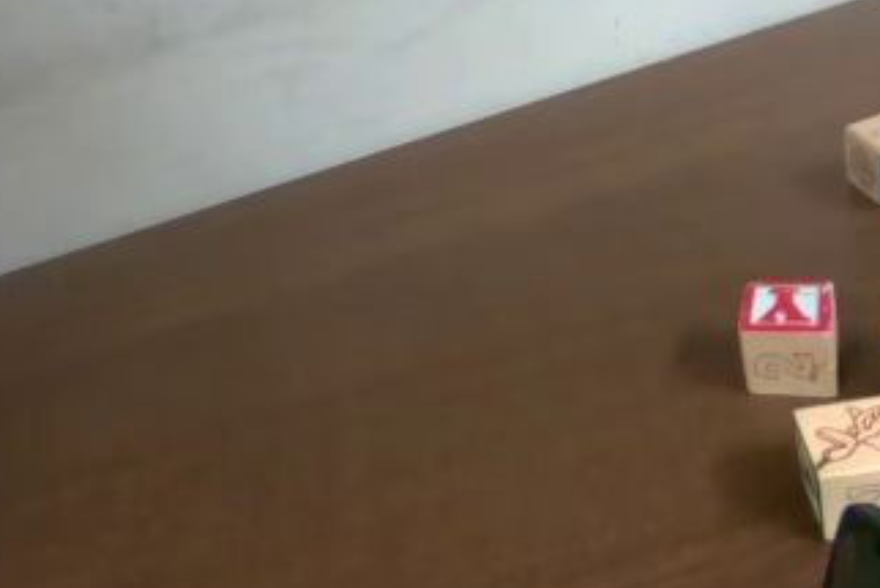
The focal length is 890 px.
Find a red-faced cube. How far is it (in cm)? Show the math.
Pixel: (788, 324)
Edges: (788, 280), (788, 395)
Apparent size = 395 - 280 = 115 px
Actual size ≈ 4.2 cm
Distance = focal length * actual size / apparent size = 890 * 4.2 / 115 = 32.5 cm
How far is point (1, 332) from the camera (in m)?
0.583
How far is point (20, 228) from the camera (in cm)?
65.3
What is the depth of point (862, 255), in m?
0.379
